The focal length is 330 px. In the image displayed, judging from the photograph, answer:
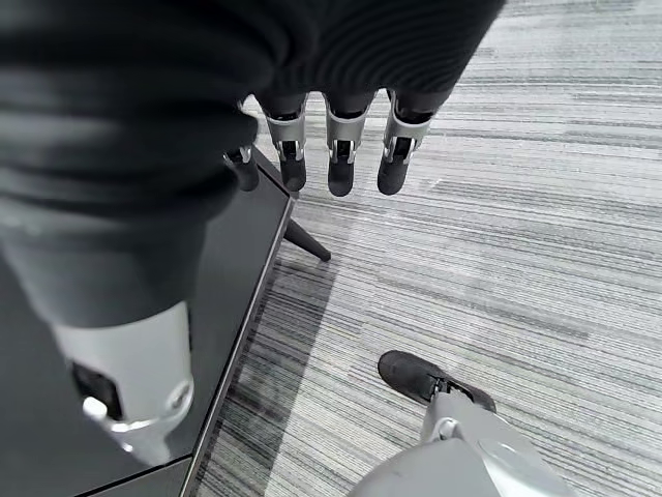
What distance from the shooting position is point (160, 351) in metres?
0.075

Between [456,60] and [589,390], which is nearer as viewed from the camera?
[456,60]

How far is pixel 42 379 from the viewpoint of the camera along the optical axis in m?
0.245

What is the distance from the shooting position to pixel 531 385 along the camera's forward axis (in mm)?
484

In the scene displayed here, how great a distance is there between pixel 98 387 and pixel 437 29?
0.109m

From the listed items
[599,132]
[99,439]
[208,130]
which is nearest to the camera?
[208,130]

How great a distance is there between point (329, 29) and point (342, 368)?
58.2 cm

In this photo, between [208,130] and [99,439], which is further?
[99,439]

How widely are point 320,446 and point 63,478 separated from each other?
0.399 m

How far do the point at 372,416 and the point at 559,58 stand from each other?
731mm

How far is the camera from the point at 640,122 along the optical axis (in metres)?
0.519

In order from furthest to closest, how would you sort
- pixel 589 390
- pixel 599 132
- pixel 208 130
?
1. pixel 599 132
2. pixel 589 390
3. pixel 208 130

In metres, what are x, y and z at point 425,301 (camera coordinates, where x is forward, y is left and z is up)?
(0.571, -0.193, -0.067)

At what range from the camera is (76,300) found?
62 mm

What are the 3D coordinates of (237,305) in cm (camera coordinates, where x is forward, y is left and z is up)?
(41.2, 10.1, -5.4)

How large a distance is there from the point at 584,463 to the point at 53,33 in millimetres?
643

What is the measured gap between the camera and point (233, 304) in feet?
1.325

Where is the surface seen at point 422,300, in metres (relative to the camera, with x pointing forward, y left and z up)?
(0.573, -0.188, -0.066)

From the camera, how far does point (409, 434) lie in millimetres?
522

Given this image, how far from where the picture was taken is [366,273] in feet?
2.058

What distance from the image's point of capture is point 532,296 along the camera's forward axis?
51.6 cm

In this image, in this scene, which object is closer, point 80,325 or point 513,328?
point 80,325

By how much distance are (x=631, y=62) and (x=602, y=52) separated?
1.98 inches
